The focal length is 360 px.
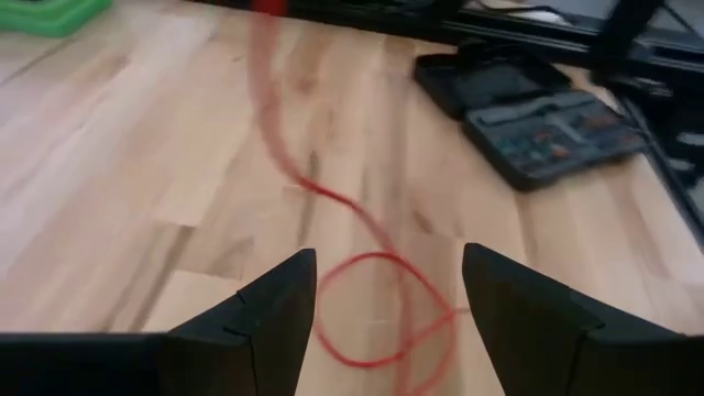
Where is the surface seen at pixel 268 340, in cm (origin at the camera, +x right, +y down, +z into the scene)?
(-1.7, 2.8, 7.1)

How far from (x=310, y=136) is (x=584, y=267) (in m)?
0.230

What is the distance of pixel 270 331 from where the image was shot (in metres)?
0.074

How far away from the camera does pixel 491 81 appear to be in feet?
1.245

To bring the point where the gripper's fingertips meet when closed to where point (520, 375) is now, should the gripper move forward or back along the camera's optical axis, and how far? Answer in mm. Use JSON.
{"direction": "back", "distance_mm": 33}

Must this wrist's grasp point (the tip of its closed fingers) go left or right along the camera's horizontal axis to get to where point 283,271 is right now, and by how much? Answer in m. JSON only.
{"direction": "left", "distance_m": 0.027}

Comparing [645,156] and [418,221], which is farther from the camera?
[645,156]

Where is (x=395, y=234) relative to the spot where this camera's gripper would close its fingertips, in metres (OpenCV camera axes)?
(0.018, 0.004, 0.138)

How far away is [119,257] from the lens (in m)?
0.213

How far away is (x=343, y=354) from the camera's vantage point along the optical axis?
193 mm

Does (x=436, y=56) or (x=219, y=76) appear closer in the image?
(x=219, y=76)

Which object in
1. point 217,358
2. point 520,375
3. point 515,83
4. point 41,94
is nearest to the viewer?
point 217,358

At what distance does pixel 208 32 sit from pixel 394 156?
26.5 centimetres

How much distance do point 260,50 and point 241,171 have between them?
18.0 centimetres

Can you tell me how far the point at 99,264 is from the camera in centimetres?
20.9

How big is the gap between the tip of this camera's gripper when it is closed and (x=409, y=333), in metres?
0.113

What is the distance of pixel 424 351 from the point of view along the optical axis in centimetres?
19.9

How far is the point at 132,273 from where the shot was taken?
0.683ft

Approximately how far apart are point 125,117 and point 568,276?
1.180 ft

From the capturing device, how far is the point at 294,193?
0.261 m

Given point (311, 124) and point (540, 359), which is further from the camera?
point (311, 124)

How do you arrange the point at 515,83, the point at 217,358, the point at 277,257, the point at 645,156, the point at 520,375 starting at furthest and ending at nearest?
1. the point at 515,83
2. the point at 645,156
3. the point at 277,257
4. the point at 520,375
5. the point at 217,358

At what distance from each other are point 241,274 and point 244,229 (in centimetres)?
3.4

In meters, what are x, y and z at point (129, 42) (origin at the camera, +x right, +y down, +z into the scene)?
(-0.232, -0.164, 0.363)

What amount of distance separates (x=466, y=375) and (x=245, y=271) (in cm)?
14.0

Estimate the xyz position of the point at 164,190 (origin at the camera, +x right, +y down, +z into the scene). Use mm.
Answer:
(-134, -7, 249)

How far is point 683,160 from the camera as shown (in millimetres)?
497
